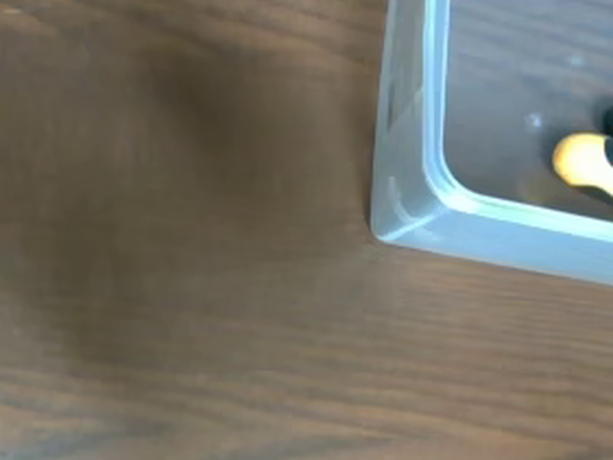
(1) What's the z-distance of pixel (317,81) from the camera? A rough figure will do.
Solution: 0.37 metres.
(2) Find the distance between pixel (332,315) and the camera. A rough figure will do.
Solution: 0.34 metres.
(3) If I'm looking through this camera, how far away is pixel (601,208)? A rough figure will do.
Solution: 0.39 metres.
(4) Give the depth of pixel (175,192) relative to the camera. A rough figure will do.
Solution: 0.33 metres.
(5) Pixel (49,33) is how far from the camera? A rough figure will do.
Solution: 0.34 metres.
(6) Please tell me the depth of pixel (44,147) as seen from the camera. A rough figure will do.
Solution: 0.32 metres.
